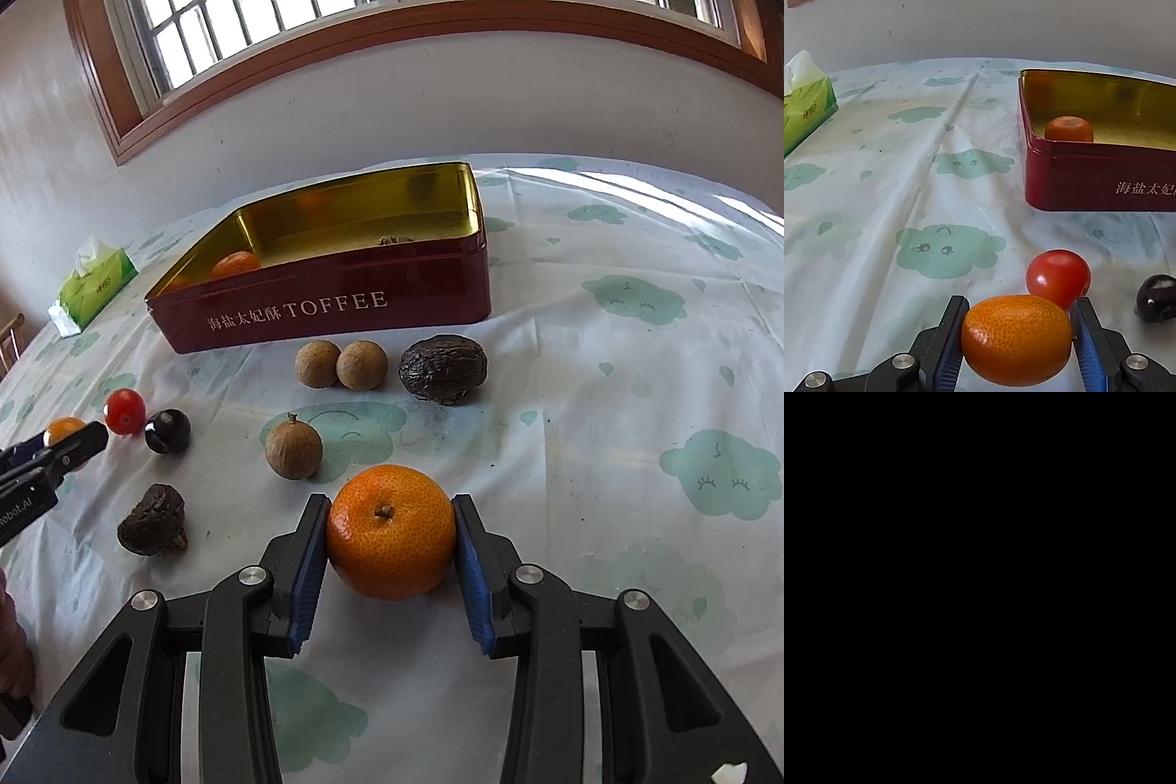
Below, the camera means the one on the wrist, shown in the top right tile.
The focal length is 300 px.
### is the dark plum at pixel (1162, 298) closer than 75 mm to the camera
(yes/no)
no

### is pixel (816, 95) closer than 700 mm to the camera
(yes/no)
yes

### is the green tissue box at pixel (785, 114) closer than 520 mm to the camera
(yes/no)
yes

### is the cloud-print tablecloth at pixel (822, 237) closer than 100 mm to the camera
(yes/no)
no

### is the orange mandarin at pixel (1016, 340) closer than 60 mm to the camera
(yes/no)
no

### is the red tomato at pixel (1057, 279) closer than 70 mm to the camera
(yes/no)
no

